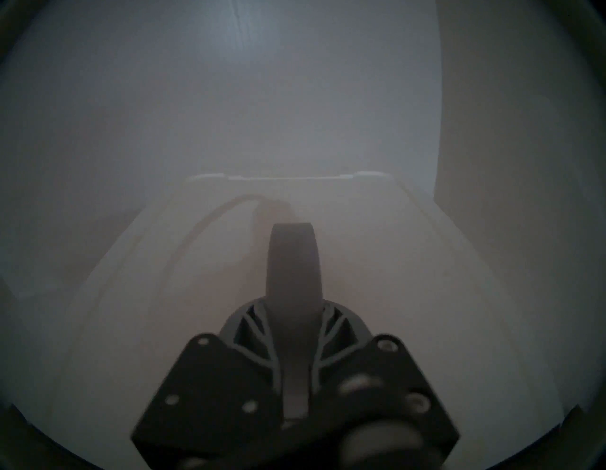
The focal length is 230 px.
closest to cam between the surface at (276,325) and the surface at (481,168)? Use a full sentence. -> Looking at the surface at (276,325) and the surface at (481,168), what sits nearer the lens is the surface at (276,325).
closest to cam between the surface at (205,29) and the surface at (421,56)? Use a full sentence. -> Looking at the surface at (205,29) and the surface at (421,56), what sits nearer the lens is the surface at (205,29).
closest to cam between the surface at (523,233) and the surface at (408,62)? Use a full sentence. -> Looking at the surface at (523,233) and the surface at (408,62), what sits nearer the lens is the surface at (523,233).
